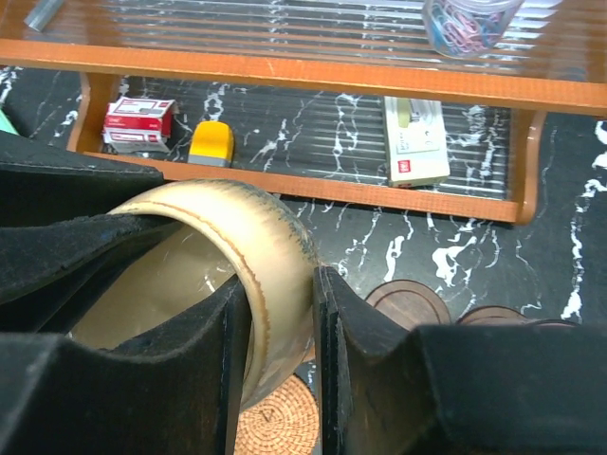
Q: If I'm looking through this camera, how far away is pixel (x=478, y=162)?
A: Pixel (x=478, y=162) sits about 0.398 m away.
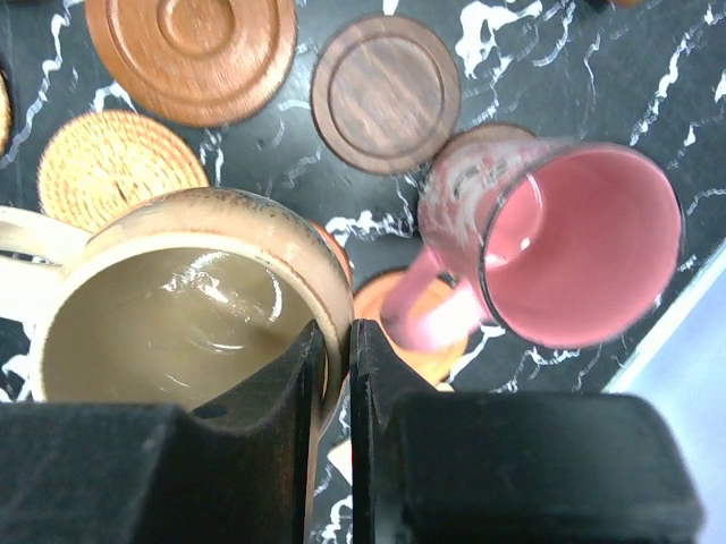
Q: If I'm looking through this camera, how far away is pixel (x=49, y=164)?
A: Pixel (x=49, y=164) sits about 0.255 m away.
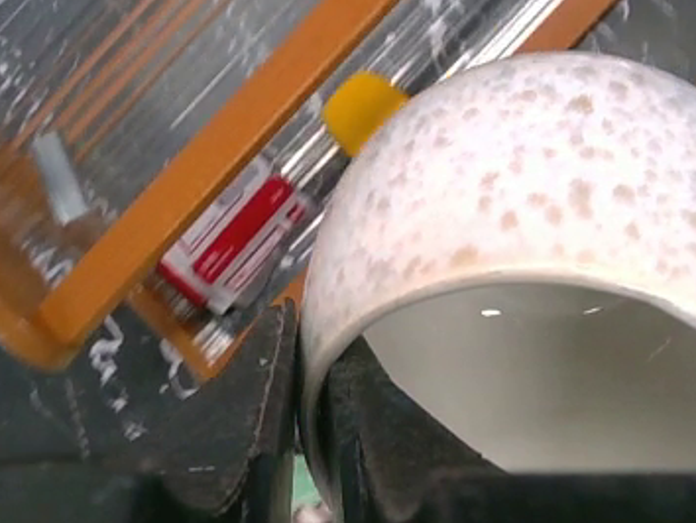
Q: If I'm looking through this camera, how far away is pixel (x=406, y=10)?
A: Pixel (x=406, y=10) sits about 0.422 m away.
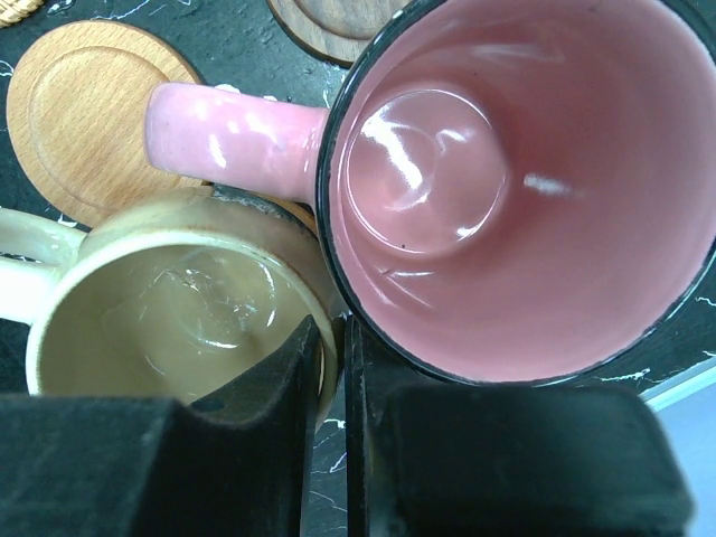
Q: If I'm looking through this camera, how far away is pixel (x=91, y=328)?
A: Pixel (x=91, y=328) sits about 0.144 m away.
